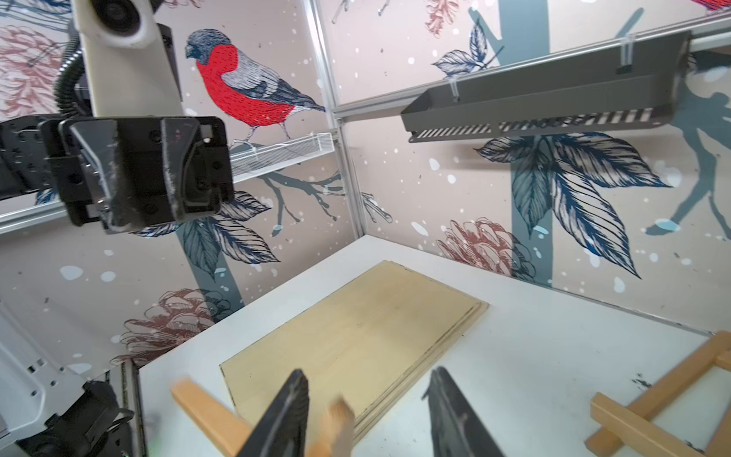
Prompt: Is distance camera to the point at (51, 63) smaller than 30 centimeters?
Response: No

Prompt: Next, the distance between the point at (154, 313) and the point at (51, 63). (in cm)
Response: They're about 53.8 centimeters apart.

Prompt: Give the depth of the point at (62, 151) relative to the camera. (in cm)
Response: 18.5 centimeters or so.

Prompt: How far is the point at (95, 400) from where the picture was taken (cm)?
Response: About 43.3 centimeters from the camera.

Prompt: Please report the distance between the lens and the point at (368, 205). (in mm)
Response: Close to 1047 millimeters.

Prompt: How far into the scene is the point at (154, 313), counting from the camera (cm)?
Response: Its depth is about 74.4 centimeters.

